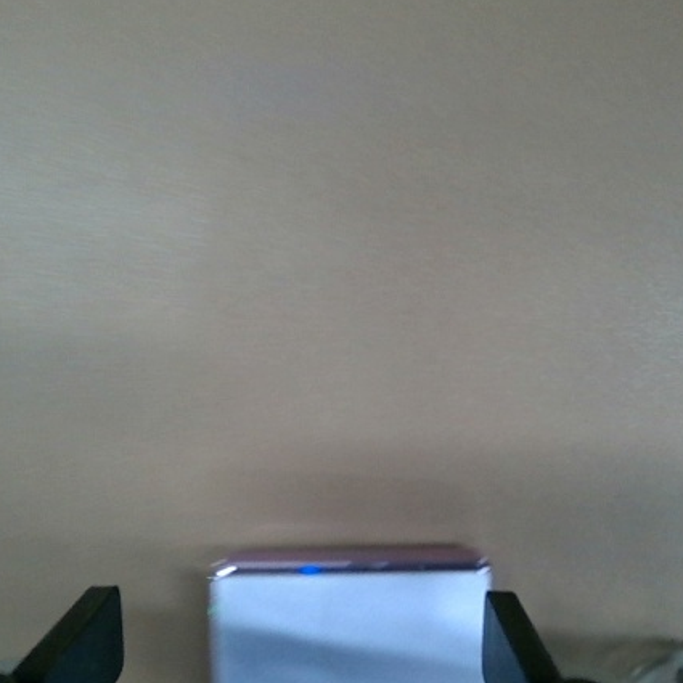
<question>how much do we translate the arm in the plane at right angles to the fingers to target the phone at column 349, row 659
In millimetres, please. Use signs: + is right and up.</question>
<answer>11, -21</answer>
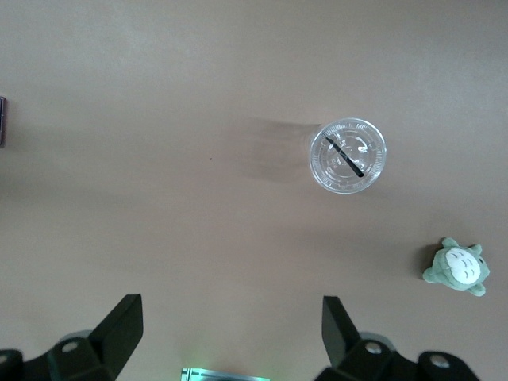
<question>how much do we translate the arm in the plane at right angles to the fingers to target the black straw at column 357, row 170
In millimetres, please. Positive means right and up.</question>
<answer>132, 62</answer>
